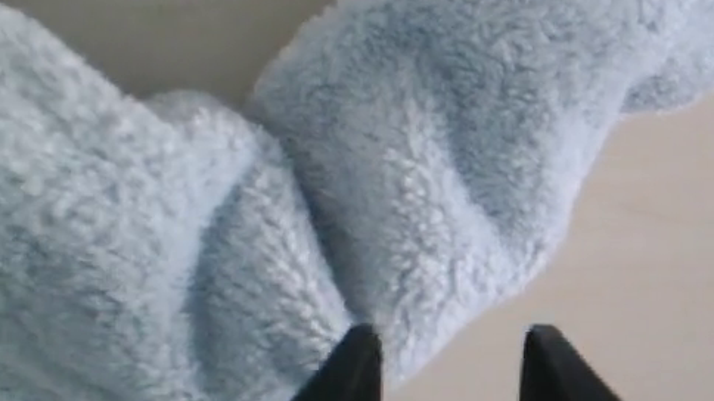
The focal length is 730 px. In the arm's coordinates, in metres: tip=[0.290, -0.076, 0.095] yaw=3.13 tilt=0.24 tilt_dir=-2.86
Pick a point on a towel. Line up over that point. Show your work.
Towel: pixel (475, 114)
Where the gripper would land: (410, 278)
Offset right in the image ~ 0.015 m
Offset up in the image ~ 0.035 m
Image right, in the arm's axes = (cos(yaw), sin(yaw)) = (cos(3.13), sin(3.13)) = (-1.000, 0.012)
Image up, in the arm's axes = (-sin(yaw), cos(yaw)) = (-0.012, -1.000)
Move = offset right * image right + offset up * image up = 0.015 * (-1.000, 0.012) + 0.035 * (-0.012, -1.000) = (-0.015, -0.035) m
Target = tip + move = (0.290, -0.076) + (-0.015, -0.035) = (0.275, -0.111) m
Length of the move = sqrt((-0.015)**2 + (-0.035)**2) = 0.038 m
Lined up already (within 0.02 m)? 0.038 >= 0.02, so no
